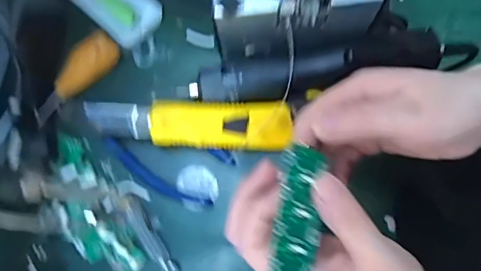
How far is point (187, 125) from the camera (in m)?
0.355
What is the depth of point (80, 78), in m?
0.368
